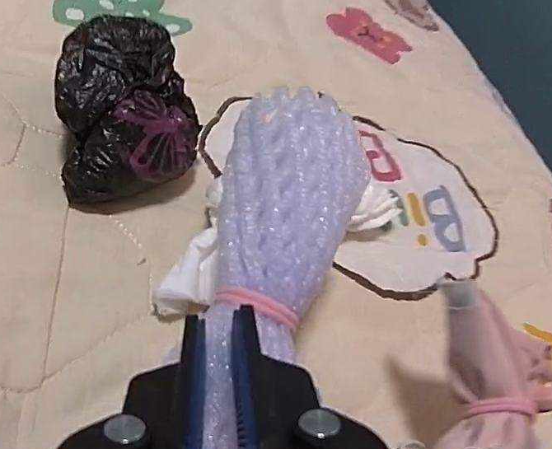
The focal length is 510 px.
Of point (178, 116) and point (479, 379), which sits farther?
point (178, 116)

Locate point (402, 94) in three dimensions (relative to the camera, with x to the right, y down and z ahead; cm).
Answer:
(10.2, -10.1, 38.4)

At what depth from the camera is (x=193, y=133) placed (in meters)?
0.227

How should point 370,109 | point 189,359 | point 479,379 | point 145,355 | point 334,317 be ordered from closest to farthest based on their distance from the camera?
point 189,359 → point 479,379 → point 145,355 → point 334,317 → point 370,109

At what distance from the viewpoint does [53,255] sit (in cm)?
19.4

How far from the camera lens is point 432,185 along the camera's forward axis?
322 millimetres

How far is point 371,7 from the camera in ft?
1.542

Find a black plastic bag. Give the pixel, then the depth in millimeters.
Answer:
(123, 114), 206 millimeters

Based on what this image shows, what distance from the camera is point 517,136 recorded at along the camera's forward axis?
440 mm

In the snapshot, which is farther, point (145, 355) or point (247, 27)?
point (247, 27)

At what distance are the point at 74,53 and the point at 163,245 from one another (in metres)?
0.097

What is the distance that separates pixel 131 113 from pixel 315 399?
6.15 inches

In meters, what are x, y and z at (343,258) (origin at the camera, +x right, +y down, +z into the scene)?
(0.034, 0.017, 0.257)

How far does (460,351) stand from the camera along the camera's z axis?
0.559ft

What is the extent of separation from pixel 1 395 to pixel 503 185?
13.95 inches

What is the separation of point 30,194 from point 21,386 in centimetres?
8.9

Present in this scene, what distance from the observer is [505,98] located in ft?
3.199

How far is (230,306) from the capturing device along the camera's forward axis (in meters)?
0.132
